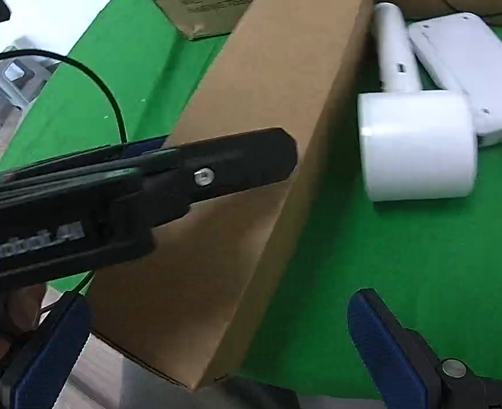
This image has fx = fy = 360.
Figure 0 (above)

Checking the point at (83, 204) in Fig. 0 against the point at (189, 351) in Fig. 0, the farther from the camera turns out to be the point at (189, 351) in Fig. 0.
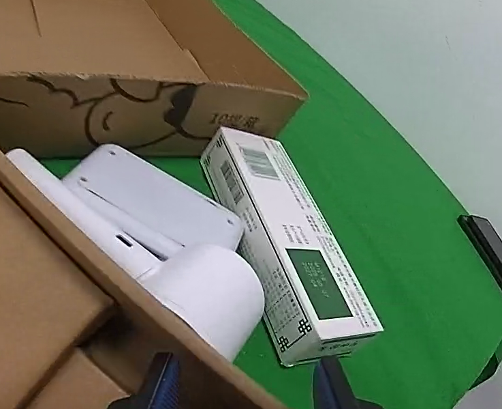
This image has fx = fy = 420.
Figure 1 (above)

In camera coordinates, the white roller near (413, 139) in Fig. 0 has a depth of 16 cm.
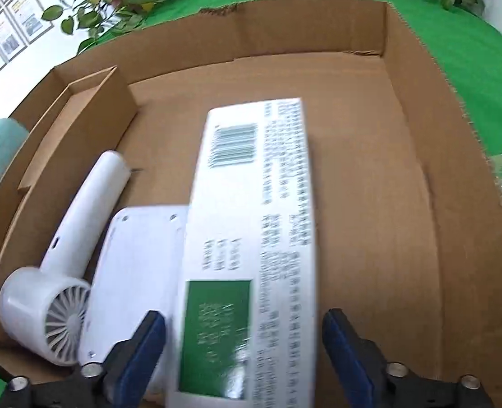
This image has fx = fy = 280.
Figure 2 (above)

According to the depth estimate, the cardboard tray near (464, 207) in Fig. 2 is 11 cm from the camera.
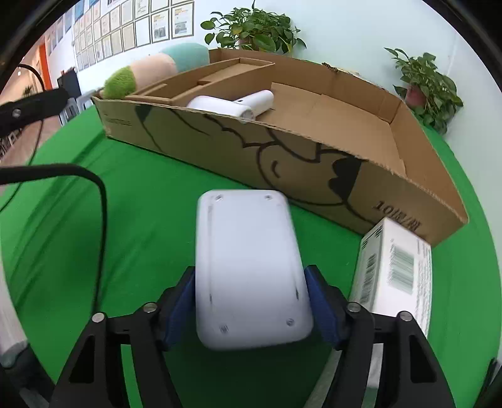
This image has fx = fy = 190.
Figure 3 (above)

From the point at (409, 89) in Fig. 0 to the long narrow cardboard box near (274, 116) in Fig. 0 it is 8 cm.
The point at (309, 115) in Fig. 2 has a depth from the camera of 22 cm.
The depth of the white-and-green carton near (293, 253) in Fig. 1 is 25 cm.
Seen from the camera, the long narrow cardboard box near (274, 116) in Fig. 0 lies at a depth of 16 cm.
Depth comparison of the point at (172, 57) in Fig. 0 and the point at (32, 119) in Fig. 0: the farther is the point at (32, 119) in Fig. 0.
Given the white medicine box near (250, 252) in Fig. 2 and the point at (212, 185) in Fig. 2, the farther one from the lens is the point at (212, 185) in Fig. 2.
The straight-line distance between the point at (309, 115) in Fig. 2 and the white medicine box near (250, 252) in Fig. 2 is 14 cm.
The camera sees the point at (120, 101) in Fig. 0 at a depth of 38 cm.
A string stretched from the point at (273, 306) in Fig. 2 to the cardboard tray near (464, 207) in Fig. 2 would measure 11 cm.
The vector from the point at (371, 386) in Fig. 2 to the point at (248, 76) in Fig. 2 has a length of 28 cm.
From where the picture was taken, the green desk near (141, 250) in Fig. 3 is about 13 cm away.
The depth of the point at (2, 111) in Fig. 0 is 336 cm.
